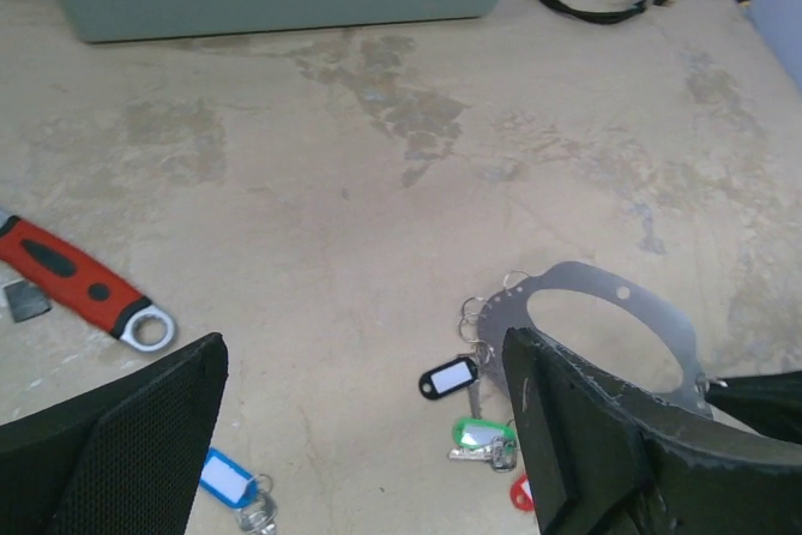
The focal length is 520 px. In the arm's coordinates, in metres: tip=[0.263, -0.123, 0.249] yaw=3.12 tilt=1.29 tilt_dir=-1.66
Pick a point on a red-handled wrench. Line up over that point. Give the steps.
Red-handled wrench: at (80, 283)
Going straight down, the gripper lands at: (308, 428)
Offset right in the picture: about -0.158 m
Offset up in the picture: about 0.084 m
Picture right, in the arm's axes = (cos(yaw), sin(yaw)) = (cos(3.12), sin(3.12)) = (-1.000, 0.022)
Picture up, in the arm's axes = (-sin(yaw), cos(yaw)) = (-0.022, -1.000)
Move = offset right * picture right + offset up * picture up = -0.158 * (-1.000, 0.022) + 0.084 * (-0.022, -1.000) = (0.156, -0.087) m
New position = tip + move = (0.263, -0.123) + (0.156, -0.087) = (0.419, -0.210) m
Distance to move = sqrt(0.156^2 + (-0.087)^2) = 0.179 m
Already lined up (within 0.02 m)? 0.179 >= 0.02, so no
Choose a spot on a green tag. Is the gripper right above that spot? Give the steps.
Green tag: at (476, 432)
Going straight down, the gripper lands at: (308, 428)
Offset right in the picture: about 0.124 m
Offset up in the picture: about 0.000 m
Picture right, in the arm's axes = (cos(yaw), sin(yaw)) = (cos(3.12), sin(3.12)) = (-1.000, 0.022)
Picture up, in the arm's axes = (-sin(yaw), cos(yaw)) = (-0.022, -1.000)
Move = offset right * picture right + offset up * picture up = 0.124 * (-1.000, 0.022) + 0.000 * (-0.022, -1.000) = (-0.124, 0.003) m
New position = tip + move = (0.263, -0.123) + (-0.124, 0.003) = (0.139, -0.120) m
Distance to move = sqrt((-0.124)^2 + 0.003^2) = 0.124 m
Lined up (within 0.02 m)? 0.124 >= 0.02, so no
